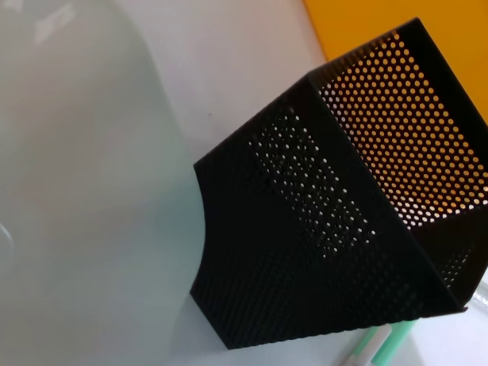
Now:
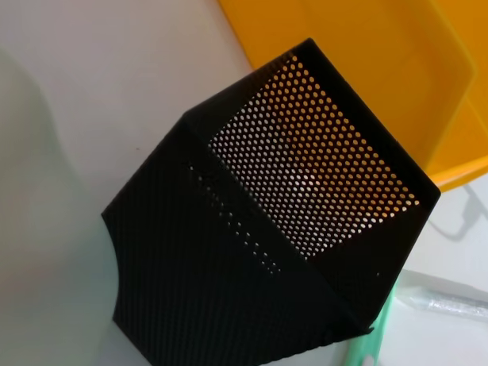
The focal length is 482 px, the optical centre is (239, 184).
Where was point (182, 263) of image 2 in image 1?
[268, 224]
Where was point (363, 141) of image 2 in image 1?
[455, 129]
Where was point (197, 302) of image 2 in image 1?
[275, 264]
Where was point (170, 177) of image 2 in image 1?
[276, 135]
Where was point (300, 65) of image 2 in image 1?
[401, 44]
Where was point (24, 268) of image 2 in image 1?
[101, 213]
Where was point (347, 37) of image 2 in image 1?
[432, 28]
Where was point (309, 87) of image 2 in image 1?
[407, 68]
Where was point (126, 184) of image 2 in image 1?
[224, 139]
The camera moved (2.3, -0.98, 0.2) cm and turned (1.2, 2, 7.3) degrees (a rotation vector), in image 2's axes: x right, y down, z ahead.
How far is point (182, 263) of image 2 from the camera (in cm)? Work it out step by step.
Same point in image 1: (268, 224)
Lens distortion: small
Without the rotation = (268, 224) rotated by (-1.2, -2, -7.3) degrees = (257, 231)
Disparity in x = 257 - 182 = 75 px
Pixels from centre = 257 - 239 = 18 px
Depth = (focal length * move right - pixels from centre * move ahead) / disparity = (482 * 2.3 - 18 * 0.2) / 75 = (1108.6 - 3.6) / 75 = 1105 / 75 = 14.7 cm
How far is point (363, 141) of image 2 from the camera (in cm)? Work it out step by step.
Same point in image 1: (455, 129)
Lens distortion: small
Without the rotation = (455, 129) rotated by (-1.2, -2, -7.3) degrees = (427, 114)
Disparity in x = 427 - 363 = 64 px
Pixels from centre = 427 - 239 = 188 px
Depth = (focal length * move right - pixels from centre * move ahead) / disparity = (482 * 2.3 - 188 * 0.2) / 64 = (1108.6 - 37.6) / 64 = 1071 / 64 = 16.7 cm
